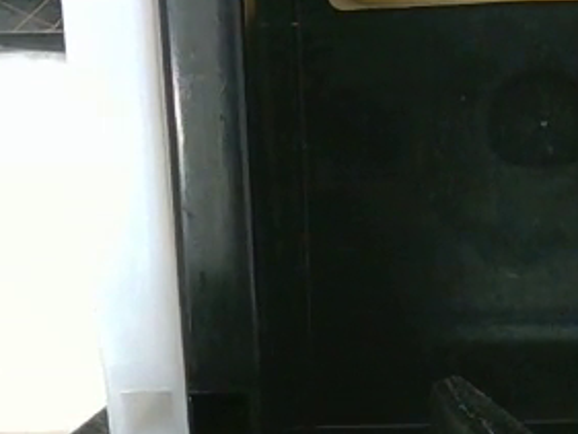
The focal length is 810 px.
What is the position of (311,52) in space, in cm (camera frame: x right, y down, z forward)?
(0.4, -3.1, 15.9)

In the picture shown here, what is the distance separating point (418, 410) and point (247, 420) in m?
0.075

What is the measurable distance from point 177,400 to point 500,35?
10.0 cm

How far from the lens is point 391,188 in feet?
0.536

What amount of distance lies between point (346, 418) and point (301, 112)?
6.3 centimetres

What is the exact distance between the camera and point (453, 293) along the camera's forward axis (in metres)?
0.165

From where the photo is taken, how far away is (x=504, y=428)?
0.111 meters

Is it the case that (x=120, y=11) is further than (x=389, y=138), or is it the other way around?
(x=389, y=138)

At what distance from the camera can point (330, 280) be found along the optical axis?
0.165 metres

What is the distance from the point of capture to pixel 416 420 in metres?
0.166

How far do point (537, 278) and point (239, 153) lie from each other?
0.294 ft

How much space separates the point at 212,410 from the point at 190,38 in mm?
44

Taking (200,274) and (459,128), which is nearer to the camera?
(200,274)

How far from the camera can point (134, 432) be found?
0.099m

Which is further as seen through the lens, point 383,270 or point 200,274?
point 383,270

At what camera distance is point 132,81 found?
0.094 meters

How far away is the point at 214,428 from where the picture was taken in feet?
0.324

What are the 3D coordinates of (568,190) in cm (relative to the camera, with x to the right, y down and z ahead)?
(5.6, -0.5, 16.3)

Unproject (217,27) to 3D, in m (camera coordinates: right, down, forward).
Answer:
(-0.008, -0.021, 0.095)

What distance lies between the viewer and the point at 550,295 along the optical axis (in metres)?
0.164

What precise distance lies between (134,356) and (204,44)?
3.8cm
